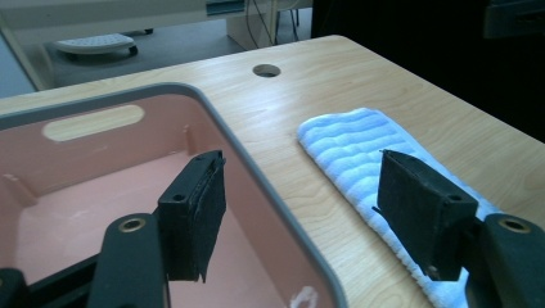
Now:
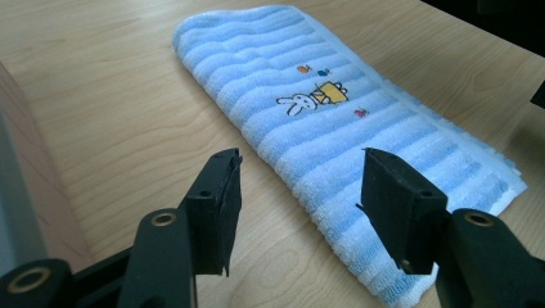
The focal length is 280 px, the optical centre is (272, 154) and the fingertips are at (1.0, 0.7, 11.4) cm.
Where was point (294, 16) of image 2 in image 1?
[381, 119]
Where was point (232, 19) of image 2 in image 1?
[338, 120]
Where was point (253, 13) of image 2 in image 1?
[352, 115]
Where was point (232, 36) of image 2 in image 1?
[340, 133]
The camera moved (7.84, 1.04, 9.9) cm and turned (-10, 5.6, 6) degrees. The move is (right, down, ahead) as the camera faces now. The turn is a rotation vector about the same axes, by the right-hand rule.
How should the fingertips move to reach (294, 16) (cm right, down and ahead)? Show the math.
Match in image 1: (381, 119)
Lens distortion: small
Corrected for the turn = (381, 119) rotated by (10, -5.6, -6) degrees = (347, 60)
Shift in x = 347 − 294 = 53 px
Pixels from centre = 347 − 272 = 75 px
Depth = (focal length × move right − pixels from centre × move ahead) / shift = (280 × 7.84 − 75 × 9.9) / 53 = (2195.2 − 742.5) / 53 = 1452.7 / 53 = 27.4 cm
Right of the camera ≈ 2.2 cm
Down from the camera ≈ -13.7 cm
Offset = (right, down, depth) − fingertips = (2.2, -13.7, 27.4) − (1.0, 0.7, 11.4) = (1.2, -14.4, 16.0) cm
If I closed now, would that point be between the fingertips? no
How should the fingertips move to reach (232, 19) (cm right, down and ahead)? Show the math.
Match in image 1: (338, 120)
Lens distortion: small
Corrected for the turn = (338, 120) rotated by (10, -5.6, -6) degrees = (305, 64)
Shift in x = 305 − 232 = 73 px
Pixels from centre = 305 − 272 = 33 px
Depth = (focal length × move right − pixels from centre × move ahead) / shift = (280 × 7.84 − 33 × 9.9) / 73 = (2195.2 − 326.7) / 73 = 1868.5 / 73 = 25.6 cm
Right of the camera ≈ -3.8 cm
Down from the camera ≈ -12.4 cm
Offset = (right, down, depth) − fingertips = (-3.8, -12.4, 25.6) − (1.0, 0.7, 11.4) = (-4.8, -13.1, 14.2) cm
If I closed now, would that point be between the fingertips? no
